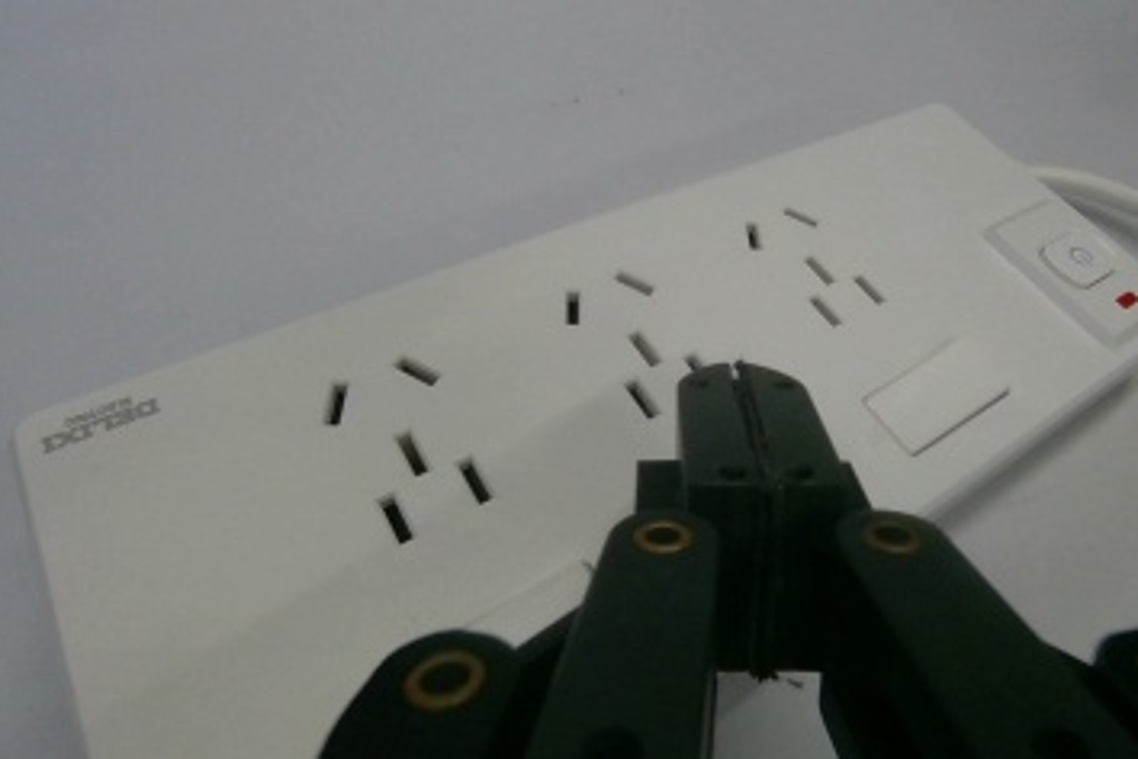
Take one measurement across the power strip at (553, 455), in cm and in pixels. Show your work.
Physical size ≈ 21.0 cm
Edge pixels: (63, 628), (1127, 254)
Size in pixels = √((1127 - 63)² + (628 - 254)²) = 1128 px
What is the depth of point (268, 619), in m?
0.093
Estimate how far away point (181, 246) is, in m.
0.155
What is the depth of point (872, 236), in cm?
15.5
